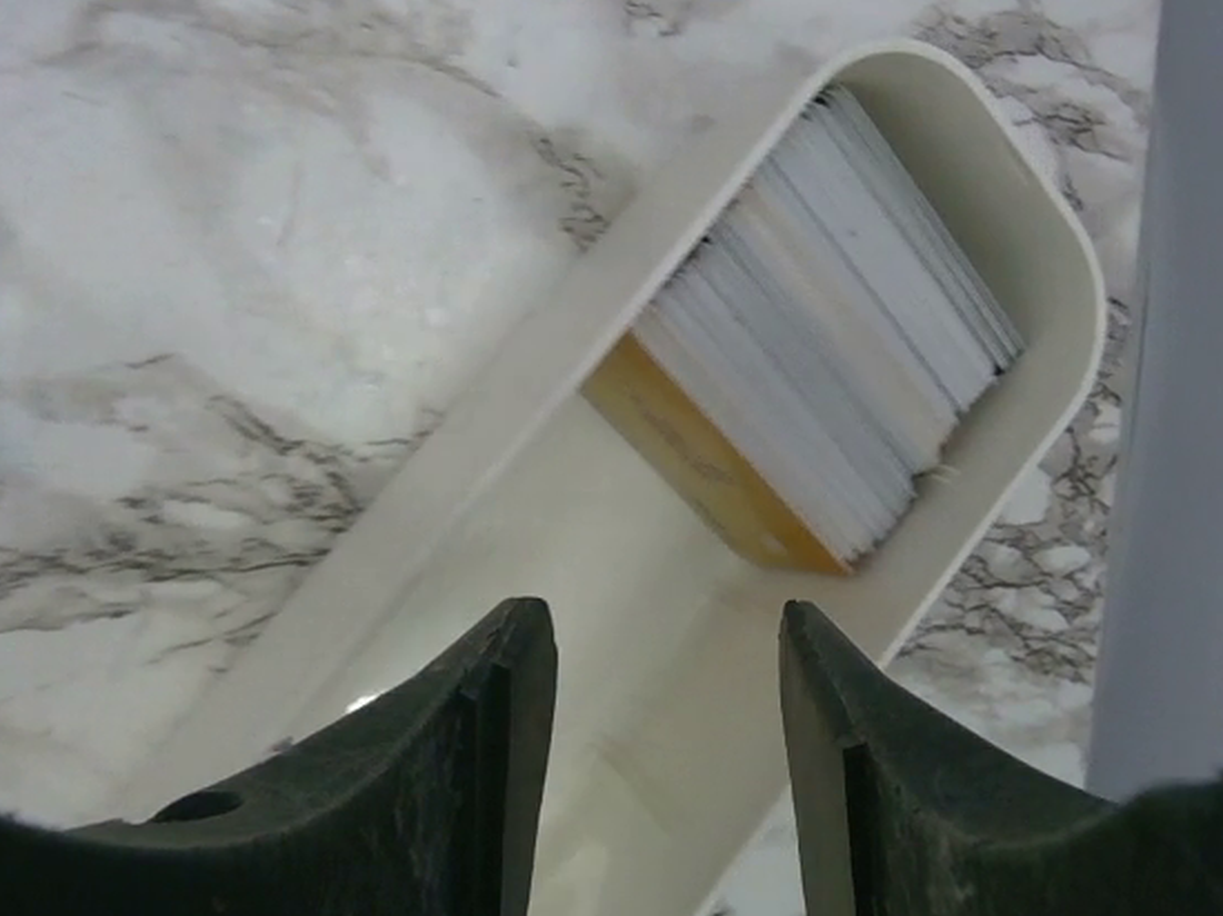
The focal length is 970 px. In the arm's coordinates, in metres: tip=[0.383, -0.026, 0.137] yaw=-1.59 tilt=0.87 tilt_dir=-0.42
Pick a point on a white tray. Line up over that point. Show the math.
White tray: pixel (523, 508)
Spot straight below the gripper: (491, 531)
Error right in the image ≈ 0.008 m
Error up in the image ≈ 0.005 m
Image right, in the arm's axes = (cos(yaw), sin(yaw)) = (cos(-1.59), sin(-1.59)) = (-0.019, -1.000)
Image up, in the arm's axes = (-sin(yaw), cos(yaw)) = (1.000, -0.019)
Move = error right · image right + error up · image up = 0.008 · (-0.019, -1.000) + 0.005 · (1.000, -0.019) = (0.005, -0.008) m
Goal = tip + move = (0.383, -0.026) + (0.005, -0.008) = (0.388, -0.034) m
Length of the move = √(0.005² + (-0.008)²) = 0.009 m
Lined up before the move (within 0.02 m)? 0.009 < 0.02, so yes
